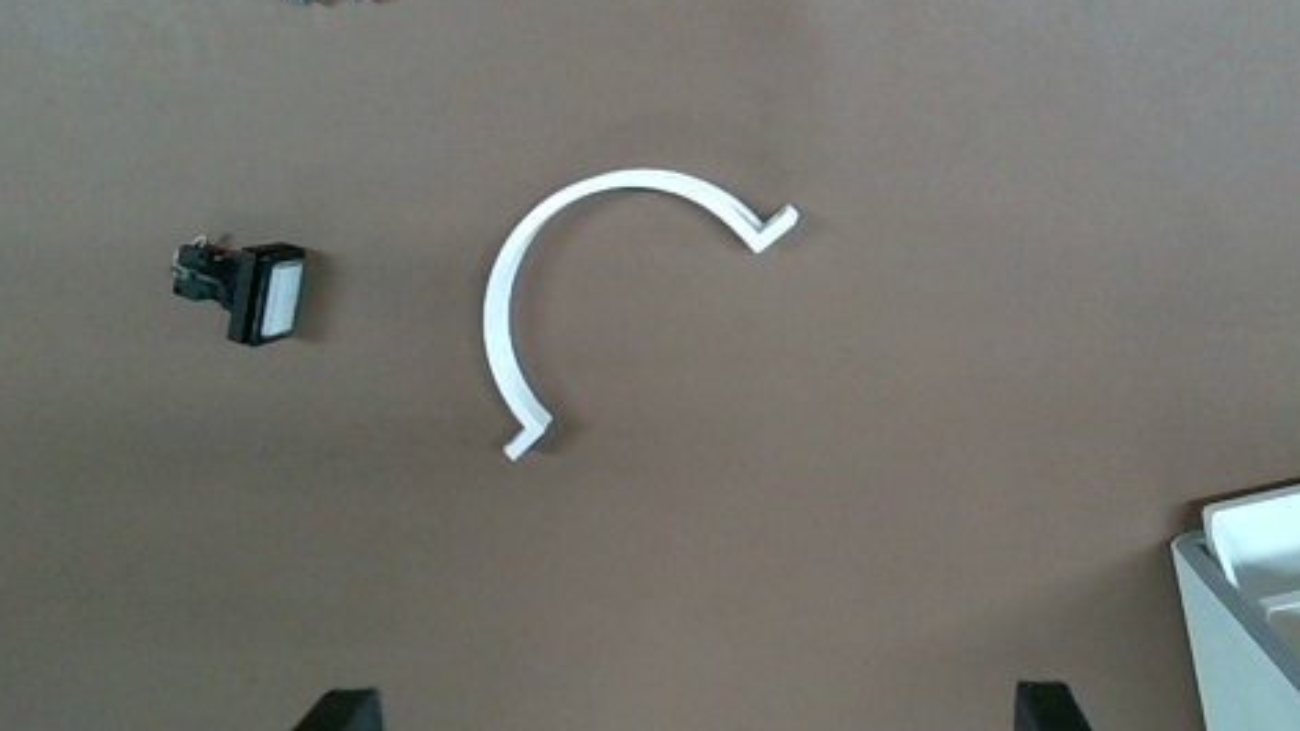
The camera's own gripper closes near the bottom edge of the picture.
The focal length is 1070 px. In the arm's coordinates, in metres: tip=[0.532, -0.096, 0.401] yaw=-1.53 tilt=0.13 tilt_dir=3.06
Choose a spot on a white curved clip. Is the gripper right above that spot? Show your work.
White curved clip: pixel (754, 229)
Going straight down, the gripper lands at: (765, 255)
Error right in the image ~ -0.005 m
Error up in the image ~ 0.015 m
Image right, in the arm's axes = (cos(yaw), sin(yaw)) = (cos(-1.53), sin(-1.53)) = (0.041, -0.999)
Image up, in the arm's axes = (-sin(yaw), cos(yaw)) = (0.999, 0.041)
Move = error right * image right + error up * image up = -0.005 * (0.041, -0.999) + 0.015 * (0.999, 0.041) = (0.015, 0.006) m
New position = tip + move = (0.532, -0.096) + (0.015, 0.006) = (0.547, -0.090) m
Distance to move = sqrt(0.015**2 + 0.006**2) = 0.016 m
Lined up (within 0.02 m)? 0.016 < 0.02, so yes
